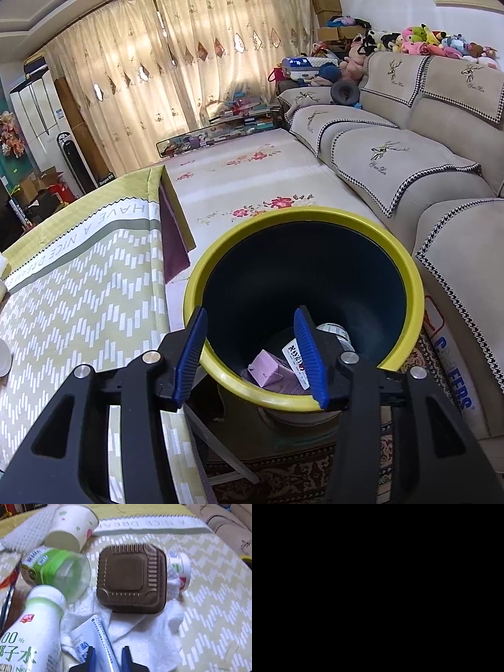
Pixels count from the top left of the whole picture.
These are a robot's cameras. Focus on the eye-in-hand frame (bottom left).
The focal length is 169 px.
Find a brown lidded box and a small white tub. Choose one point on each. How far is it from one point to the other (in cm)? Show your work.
Brown lidded box: at (132, 580), depth ~ 15.0 cm
Small white tub: at (180, 569), depth ~ 16.1 cm
Difference across the image ~ 5.6 cm
Depth difference = 16.1 - 15.0 = 1.1 cm
Straight-line distance = sqrt(difference across the image**2 + depth difference**2) = sqrt(5.6**2 + 1.1**2) = 5.7 cm
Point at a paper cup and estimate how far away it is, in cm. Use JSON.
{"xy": [72, 528], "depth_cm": 20.2}
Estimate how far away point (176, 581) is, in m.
0.160
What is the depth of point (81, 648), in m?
0.133
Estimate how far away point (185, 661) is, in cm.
14.6
